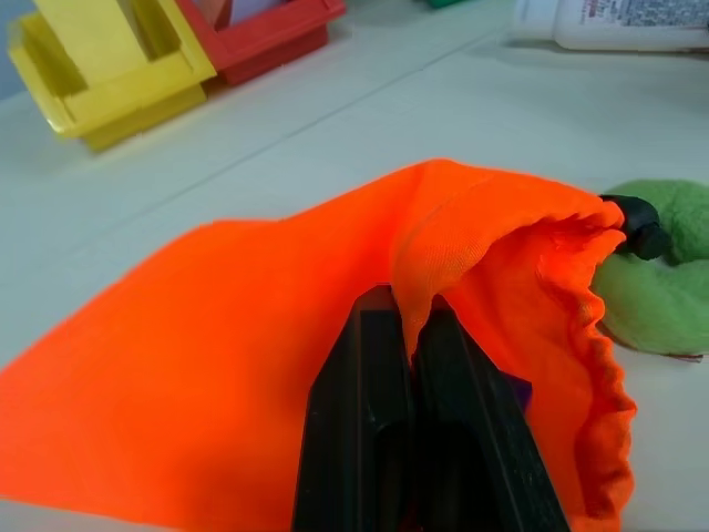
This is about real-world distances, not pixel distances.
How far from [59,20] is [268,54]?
0.159 m

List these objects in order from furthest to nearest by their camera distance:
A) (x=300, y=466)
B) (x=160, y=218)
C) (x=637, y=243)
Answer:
(x=160, y=218) → (x=637, y=243) → (x=300, y=466)

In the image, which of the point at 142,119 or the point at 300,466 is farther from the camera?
the point at 142,119

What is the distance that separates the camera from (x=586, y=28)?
28.3cm

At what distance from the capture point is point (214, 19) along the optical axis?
329 millimetres

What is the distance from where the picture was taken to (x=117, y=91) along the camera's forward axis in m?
0.311

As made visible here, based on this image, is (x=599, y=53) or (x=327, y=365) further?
(x=599, y=53)

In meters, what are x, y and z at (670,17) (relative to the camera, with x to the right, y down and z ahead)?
(0.187, -0.148, 0.255)

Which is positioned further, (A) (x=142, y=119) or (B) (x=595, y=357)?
(A) (x=142, y=119)

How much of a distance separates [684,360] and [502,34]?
0.964ft

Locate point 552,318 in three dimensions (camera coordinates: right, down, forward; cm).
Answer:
(4.7, 1.2, 10.4)

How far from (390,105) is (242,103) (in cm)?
12.2

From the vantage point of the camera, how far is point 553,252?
0.101 metres

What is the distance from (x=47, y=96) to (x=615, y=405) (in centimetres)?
37.4

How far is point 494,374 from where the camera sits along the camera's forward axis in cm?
6.7

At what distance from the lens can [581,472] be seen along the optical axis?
91 millimetres

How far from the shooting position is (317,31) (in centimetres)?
36.7

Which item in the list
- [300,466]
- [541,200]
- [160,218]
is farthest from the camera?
[160,218]

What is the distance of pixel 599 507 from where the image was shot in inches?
3.42

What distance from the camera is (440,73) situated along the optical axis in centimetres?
31.8

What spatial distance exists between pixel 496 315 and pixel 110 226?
0.819 feet

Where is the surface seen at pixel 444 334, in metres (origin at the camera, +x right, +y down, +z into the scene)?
(0.015, 0.011, 0.070)
